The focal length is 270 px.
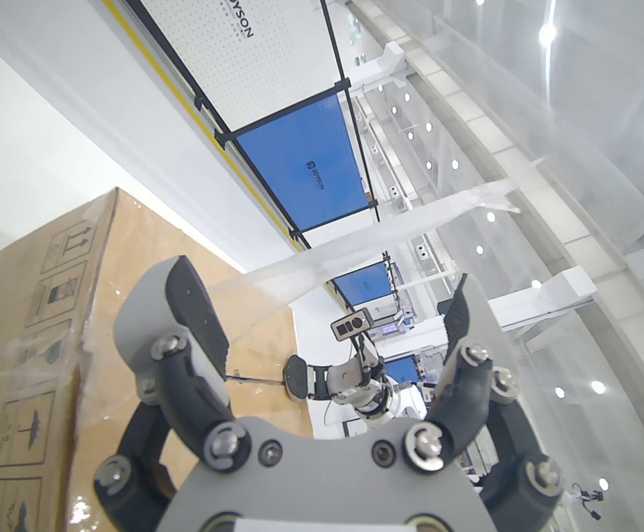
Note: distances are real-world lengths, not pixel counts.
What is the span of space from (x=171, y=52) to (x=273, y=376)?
2.278 m

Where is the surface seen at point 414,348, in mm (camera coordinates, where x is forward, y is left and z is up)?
(5907, -2046, -1814)

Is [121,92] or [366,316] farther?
[121,92]

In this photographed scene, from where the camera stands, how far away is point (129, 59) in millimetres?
1441

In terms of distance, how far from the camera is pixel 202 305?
0.336ft

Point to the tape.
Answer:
(400,228)

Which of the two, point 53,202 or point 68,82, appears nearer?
point 53,202

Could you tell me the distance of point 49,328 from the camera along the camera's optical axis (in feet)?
0.487

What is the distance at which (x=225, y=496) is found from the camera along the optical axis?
0.052m

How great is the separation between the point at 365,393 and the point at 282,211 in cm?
284.2

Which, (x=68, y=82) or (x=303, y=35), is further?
(x=303, y=35)

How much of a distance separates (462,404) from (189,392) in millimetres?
71

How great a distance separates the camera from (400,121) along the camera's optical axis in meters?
6.511

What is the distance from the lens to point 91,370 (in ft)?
0.465

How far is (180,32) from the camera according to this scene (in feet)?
5.368

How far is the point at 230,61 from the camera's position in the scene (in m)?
1.820

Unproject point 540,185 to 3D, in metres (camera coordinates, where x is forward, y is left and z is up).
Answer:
(4.171, -3.560, 1.306)

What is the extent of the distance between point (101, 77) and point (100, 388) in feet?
5.682
